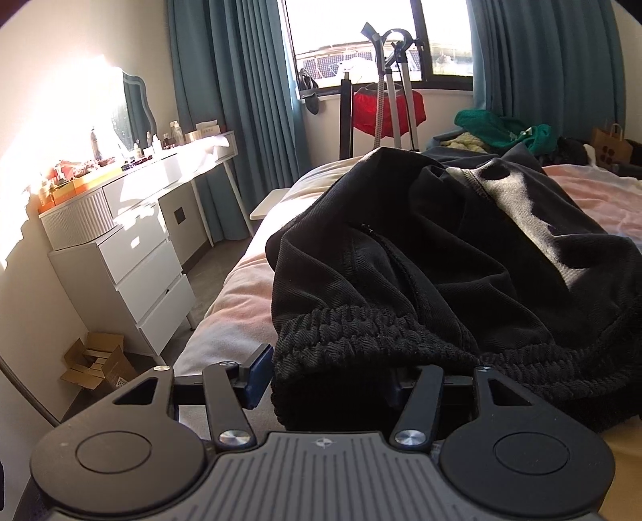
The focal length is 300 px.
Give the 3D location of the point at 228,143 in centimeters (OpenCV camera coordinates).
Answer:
(-55.1, -79.8, 154.7)

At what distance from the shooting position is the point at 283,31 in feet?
4.237

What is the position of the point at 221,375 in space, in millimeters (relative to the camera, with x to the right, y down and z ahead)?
(-34, 32, 92)

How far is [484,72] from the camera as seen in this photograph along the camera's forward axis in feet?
3.902

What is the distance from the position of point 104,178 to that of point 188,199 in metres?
1.043

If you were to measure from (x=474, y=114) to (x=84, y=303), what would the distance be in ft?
6.828

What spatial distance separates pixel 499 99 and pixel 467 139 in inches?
16.34

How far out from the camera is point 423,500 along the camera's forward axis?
4.1 cm

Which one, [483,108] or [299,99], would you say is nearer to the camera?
[483,108]

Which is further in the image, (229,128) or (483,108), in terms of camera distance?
(229,128)

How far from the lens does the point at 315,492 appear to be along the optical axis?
4.4 cm

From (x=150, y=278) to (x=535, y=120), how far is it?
219.1cm

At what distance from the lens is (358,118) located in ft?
4.104

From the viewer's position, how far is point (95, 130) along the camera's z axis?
0.810 meters

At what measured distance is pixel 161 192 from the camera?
1.043m

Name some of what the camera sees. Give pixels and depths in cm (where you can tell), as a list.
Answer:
- ribbed elastic waistband [361,340]
- white dresser [133,256]: 90.0 cm
- cardboard box [96,364]: 88.3 cm

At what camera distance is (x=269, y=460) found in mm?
52

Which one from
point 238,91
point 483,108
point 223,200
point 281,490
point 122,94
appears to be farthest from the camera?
point 223,200
